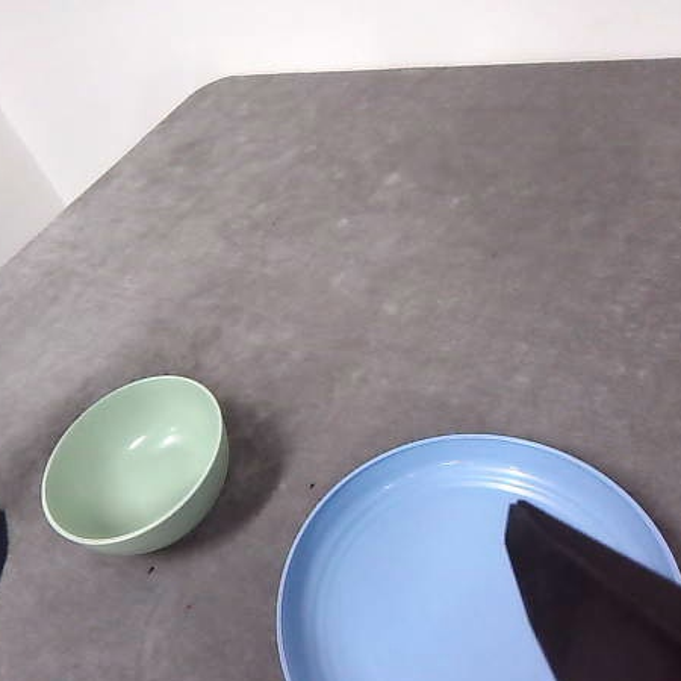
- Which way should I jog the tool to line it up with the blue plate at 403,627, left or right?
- It's right for the blue plate at 403,627.
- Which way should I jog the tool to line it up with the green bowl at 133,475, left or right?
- It's left for the green bowl at 133,475.
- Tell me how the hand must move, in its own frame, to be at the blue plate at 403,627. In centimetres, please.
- Go 7.9 centimetres to the right, 19.7 centimetres down and 19.0 centimetres forward.
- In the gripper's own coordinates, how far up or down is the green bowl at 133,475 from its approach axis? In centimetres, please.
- For the arm to point straight at the green bowl at 133,475, its up/down shift in the end effector's frame is 19.9 centimetres down.
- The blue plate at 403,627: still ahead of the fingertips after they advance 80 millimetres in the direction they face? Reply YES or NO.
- YES
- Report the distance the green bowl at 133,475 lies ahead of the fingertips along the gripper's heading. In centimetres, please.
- Approximately 35.1 centimetres.
